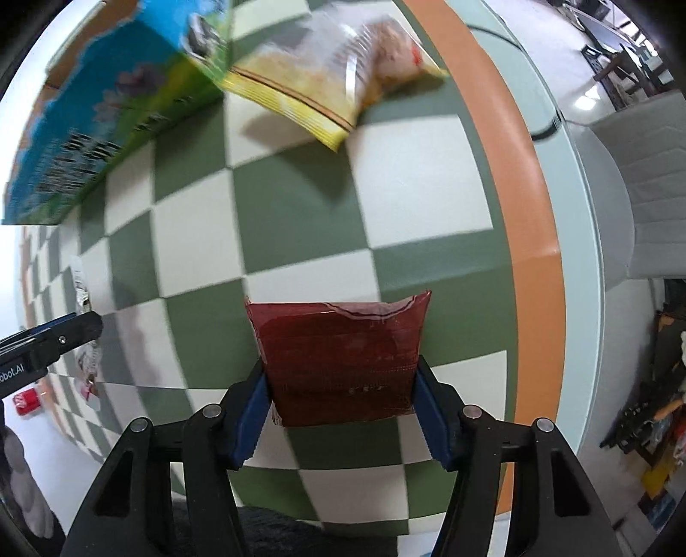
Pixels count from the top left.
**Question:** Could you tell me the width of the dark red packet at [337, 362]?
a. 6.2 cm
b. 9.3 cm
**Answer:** a.

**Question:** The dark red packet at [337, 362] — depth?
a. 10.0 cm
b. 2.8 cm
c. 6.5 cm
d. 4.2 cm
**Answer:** a.

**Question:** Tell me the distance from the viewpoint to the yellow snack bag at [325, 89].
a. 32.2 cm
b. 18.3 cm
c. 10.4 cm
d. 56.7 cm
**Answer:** c.

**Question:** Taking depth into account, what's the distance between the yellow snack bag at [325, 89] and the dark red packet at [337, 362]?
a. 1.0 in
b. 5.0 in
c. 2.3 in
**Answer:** b.

